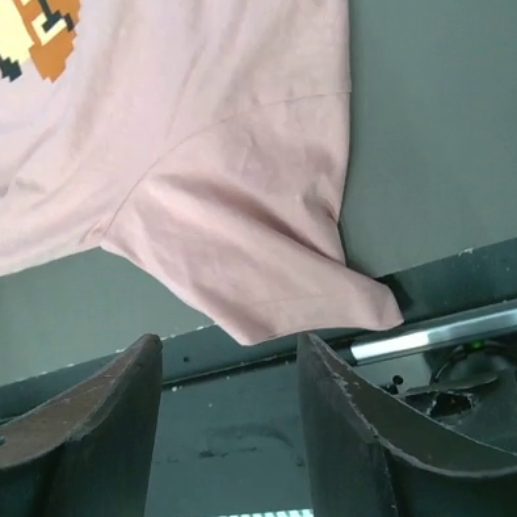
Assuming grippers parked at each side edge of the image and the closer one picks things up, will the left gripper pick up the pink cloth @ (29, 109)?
yes
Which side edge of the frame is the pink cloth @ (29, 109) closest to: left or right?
left
